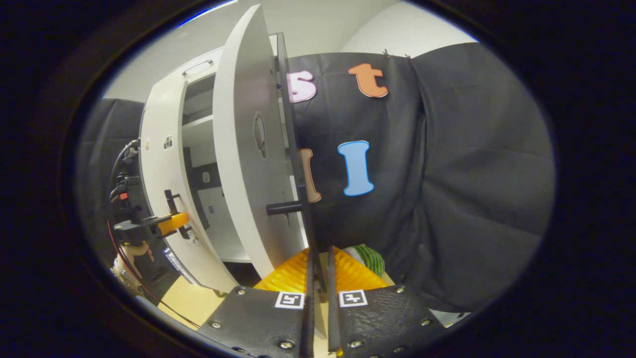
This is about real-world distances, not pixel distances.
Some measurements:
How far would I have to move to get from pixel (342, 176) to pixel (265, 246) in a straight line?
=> about 51.7 cm
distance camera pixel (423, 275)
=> about 58.0 cm
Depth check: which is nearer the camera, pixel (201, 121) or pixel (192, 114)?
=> pixel (201, 121)
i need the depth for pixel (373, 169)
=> about 54.6 cm
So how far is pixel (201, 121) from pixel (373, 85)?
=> about 58.0 cm
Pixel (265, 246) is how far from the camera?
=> about 7.9 cm
